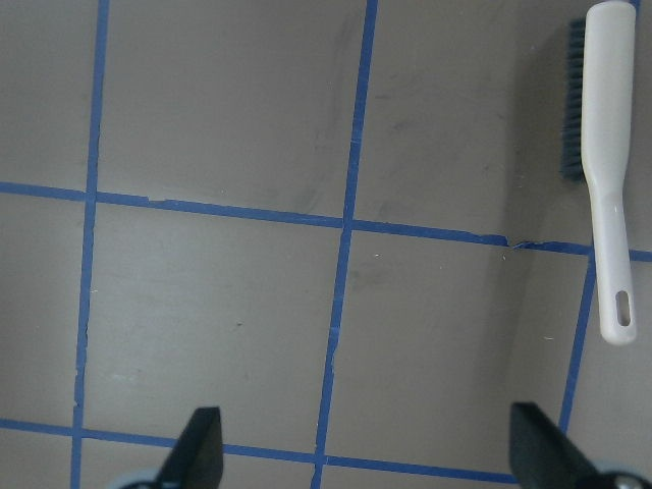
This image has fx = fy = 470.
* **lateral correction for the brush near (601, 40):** right
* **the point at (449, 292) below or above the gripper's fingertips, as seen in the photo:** above
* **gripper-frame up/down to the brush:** 8.0in up
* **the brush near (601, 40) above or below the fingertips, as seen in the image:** above
